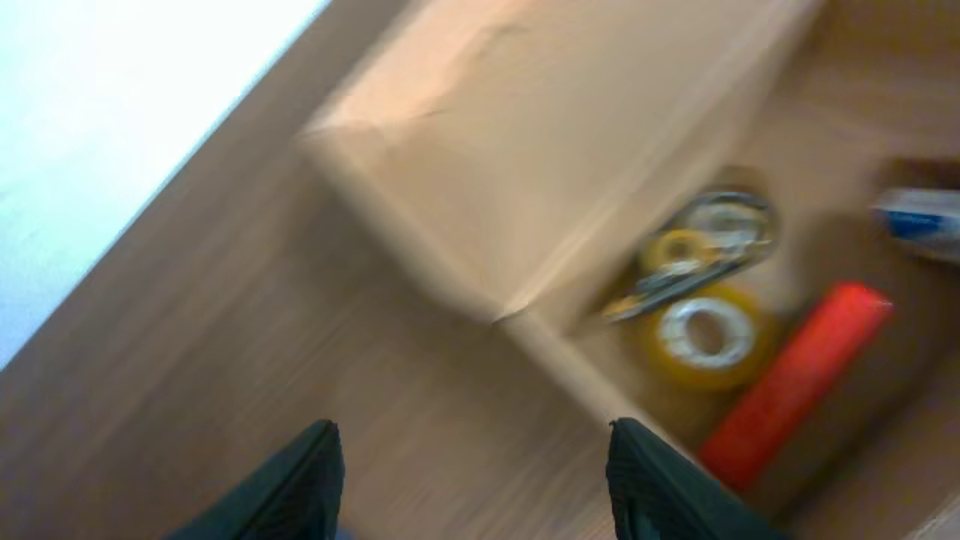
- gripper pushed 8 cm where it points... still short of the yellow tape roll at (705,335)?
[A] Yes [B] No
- [A]
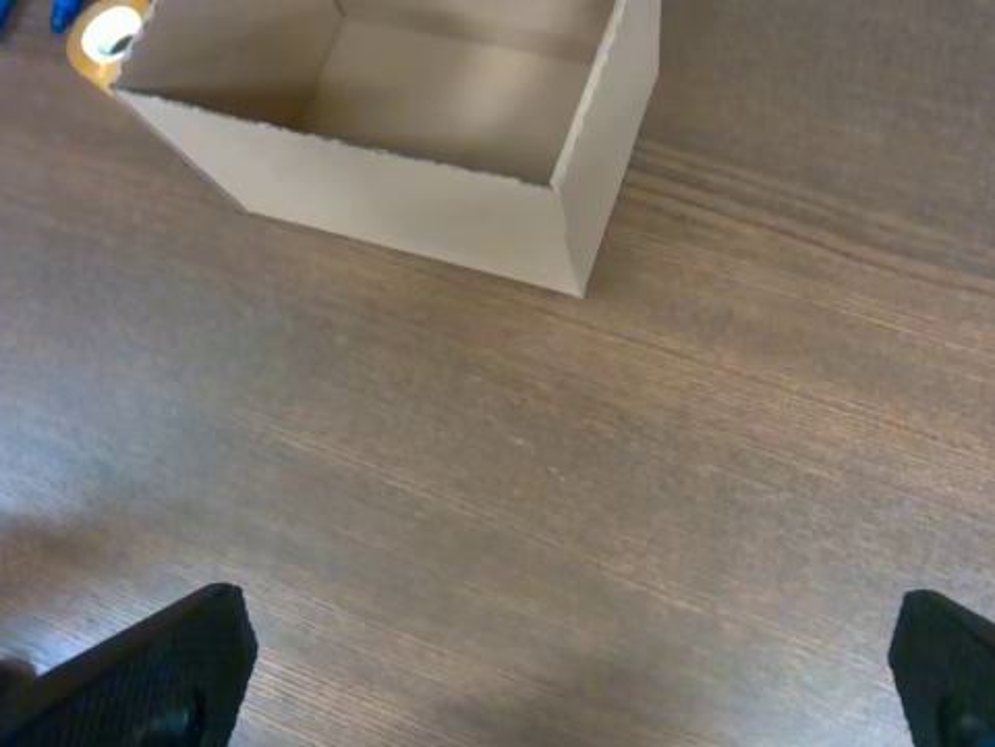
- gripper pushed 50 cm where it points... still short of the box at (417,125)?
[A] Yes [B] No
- [B]
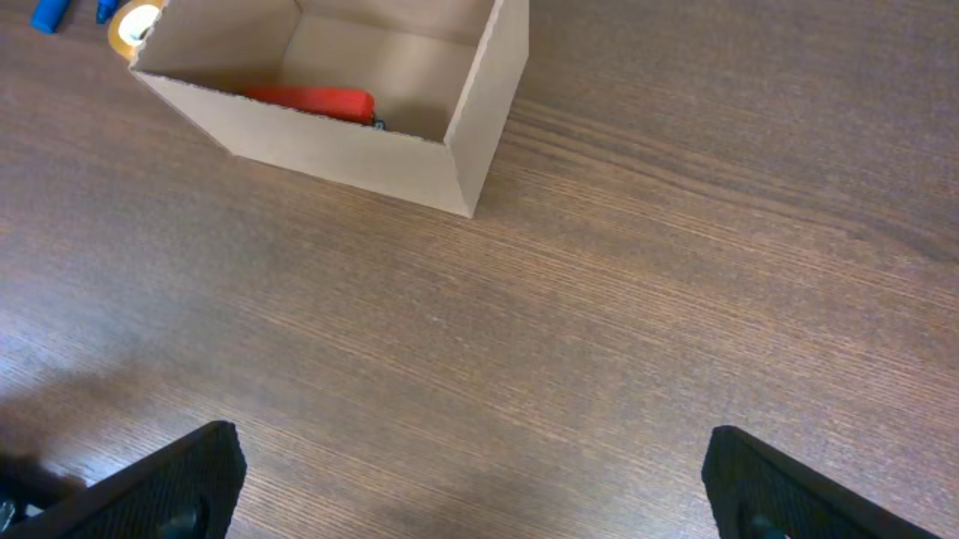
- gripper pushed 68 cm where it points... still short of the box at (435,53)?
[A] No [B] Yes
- [A]
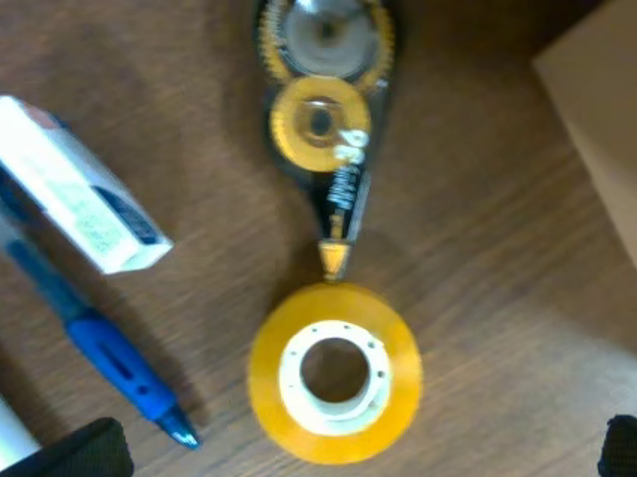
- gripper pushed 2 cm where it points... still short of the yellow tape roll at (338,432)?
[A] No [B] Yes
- [B]
